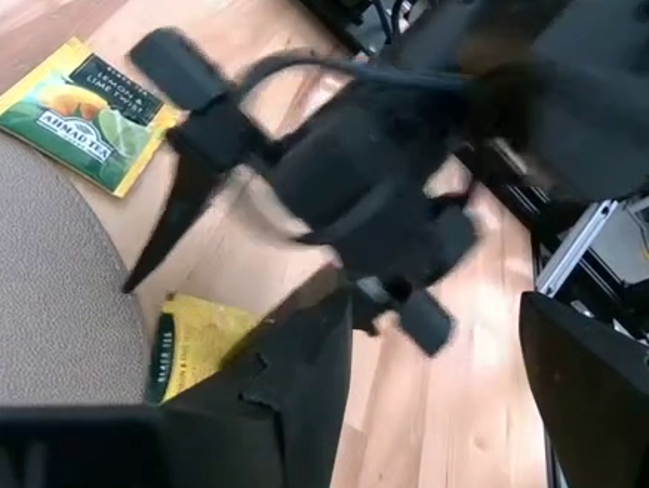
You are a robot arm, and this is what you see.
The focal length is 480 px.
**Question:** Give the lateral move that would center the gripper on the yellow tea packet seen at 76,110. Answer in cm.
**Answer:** Just about 17.3 centimetres to the left.

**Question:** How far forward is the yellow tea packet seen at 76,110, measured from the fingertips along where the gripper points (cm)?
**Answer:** Looks like 15.2 centimetres.

